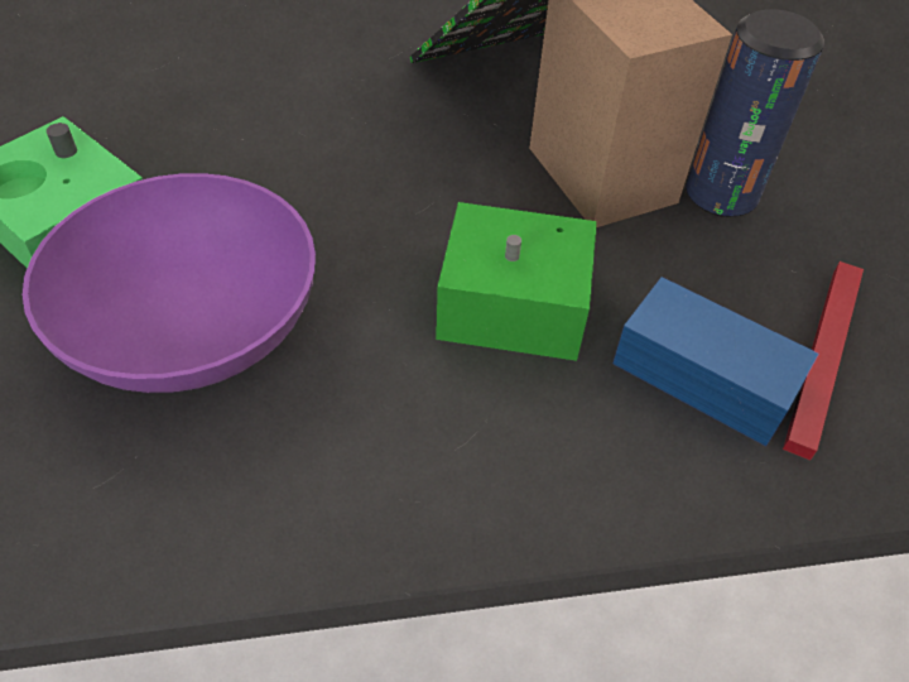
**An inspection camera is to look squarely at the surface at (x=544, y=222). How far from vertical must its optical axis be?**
0 deg

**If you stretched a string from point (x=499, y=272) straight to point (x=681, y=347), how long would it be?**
0.11 meters

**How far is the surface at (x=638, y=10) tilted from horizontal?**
0 deg

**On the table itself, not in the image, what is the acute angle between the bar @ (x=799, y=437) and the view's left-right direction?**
64 deg

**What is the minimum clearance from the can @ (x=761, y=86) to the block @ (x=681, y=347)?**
0.11 meters

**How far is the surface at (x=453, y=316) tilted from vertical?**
0 deg

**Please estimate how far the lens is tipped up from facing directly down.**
39 deg

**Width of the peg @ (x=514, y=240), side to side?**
0.01 meters

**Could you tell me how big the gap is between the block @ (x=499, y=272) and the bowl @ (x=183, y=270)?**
0.07 meters

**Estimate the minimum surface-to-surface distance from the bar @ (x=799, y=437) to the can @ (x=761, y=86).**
0.07 meters

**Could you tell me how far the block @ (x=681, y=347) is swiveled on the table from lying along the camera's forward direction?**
57 deg

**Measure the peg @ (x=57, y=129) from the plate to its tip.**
0.02 meters

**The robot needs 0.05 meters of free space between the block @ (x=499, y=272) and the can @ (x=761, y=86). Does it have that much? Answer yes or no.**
yes

